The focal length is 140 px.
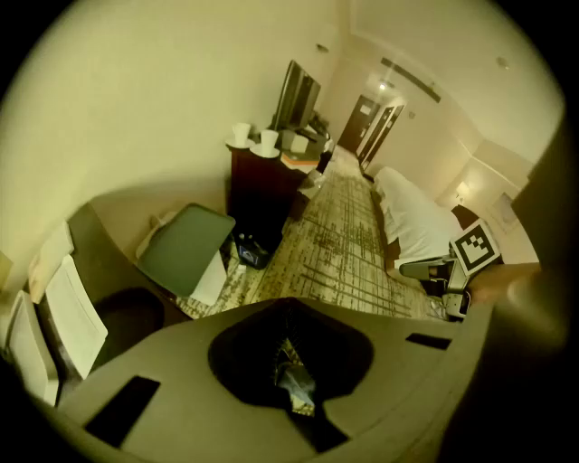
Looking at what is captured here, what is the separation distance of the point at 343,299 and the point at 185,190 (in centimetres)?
84.3

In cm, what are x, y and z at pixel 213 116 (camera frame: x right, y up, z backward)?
(-30.1, 47.1, -43.1)

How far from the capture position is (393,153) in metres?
1.414

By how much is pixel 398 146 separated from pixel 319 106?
52.18 inches

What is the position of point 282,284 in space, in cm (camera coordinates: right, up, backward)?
(-1.5, -22.2, -52.3)

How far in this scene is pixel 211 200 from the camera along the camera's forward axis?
2.235ft

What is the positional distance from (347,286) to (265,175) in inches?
27.12

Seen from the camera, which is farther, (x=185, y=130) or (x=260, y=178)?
(x=260, y=178)

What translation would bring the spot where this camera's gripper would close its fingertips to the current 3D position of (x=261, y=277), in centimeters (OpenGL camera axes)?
(-10.8, -13.6, -40.3)

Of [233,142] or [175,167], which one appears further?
[233,142]

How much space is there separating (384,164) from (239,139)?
6.381ft

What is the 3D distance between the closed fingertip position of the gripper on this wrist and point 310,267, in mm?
521

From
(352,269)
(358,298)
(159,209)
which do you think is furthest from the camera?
(352,269)

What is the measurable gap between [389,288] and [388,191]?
0.733 metres

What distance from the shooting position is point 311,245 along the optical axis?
67.8cm

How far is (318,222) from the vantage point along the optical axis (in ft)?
2.605

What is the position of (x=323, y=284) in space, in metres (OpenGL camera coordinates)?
(0.164, -0.246, -0.568)

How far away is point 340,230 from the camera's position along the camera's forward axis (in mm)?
808

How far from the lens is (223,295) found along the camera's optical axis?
427 mm

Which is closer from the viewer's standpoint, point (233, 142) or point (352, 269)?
point (233, 142)

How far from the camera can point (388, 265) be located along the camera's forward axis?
2.327 feet

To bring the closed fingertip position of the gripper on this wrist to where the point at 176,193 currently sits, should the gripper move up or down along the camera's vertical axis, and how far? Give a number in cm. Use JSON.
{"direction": "up", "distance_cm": 19.8}

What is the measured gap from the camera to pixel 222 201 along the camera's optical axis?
0.773m

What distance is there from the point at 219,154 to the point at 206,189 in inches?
7.38

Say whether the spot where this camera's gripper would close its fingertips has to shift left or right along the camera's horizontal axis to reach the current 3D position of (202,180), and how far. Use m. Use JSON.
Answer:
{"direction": "left", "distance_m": 0.405}

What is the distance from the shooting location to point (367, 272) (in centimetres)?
67.0

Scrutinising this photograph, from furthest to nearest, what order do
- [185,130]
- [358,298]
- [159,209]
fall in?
[358,298]
[159,209]
[185,130]
